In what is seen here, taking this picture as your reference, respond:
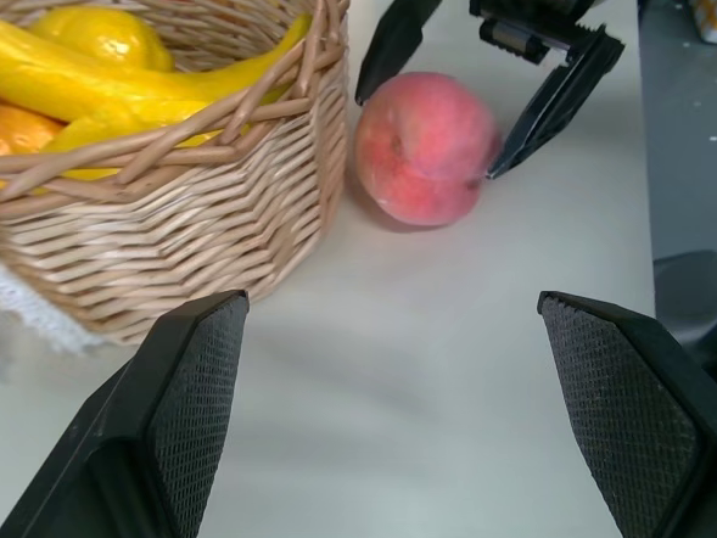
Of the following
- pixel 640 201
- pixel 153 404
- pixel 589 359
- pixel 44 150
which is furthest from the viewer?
pixel 640 201

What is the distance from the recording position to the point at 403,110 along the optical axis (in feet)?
0.68

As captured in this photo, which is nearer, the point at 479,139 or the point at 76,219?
the point at 76,219

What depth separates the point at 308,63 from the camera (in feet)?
0.53

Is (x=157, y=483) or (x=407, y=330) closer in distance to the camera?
(x=157, y=483)

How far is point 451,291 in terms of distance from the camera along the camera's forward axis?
22.3 cm

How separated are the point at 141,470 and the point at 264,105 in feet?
0.40

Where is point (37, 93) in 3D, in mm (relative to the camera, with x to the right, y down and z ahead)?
(-136, -75, 200)

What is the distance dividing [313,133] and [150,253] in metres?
0.07

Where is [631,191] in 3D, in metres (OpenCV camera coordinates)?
(0.146, -0.041, 0.258)

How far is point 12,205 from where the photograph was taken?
0.423 feet

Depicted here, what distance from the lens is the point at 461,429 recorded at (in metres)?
0.19

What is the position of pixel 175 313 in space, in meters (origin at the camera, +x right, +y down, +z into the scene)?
(-0.031, 0.007, 0.080)

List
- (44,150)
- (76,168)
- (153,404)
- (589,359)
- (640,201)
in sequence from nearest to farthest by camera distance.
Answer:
(153,404) → (589,359) → (76,168) → (44,150) → (640,201)

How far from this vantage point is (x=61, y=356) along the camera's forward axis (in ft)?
0.67

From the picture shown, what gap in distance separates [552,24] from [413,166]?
98 millimetres

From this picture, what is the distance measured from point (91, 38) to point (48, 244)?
138 millimetres

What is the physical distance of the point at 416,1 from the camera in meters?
0.23

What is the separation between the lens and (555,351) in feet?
0.33

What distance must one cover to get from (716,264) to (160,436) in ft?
1.43

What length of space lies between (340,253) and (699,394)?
0.18m

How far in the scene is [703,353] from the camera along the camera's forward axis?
1.165ft

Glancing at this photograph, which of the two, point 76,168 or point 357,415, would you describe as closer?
point 76,168
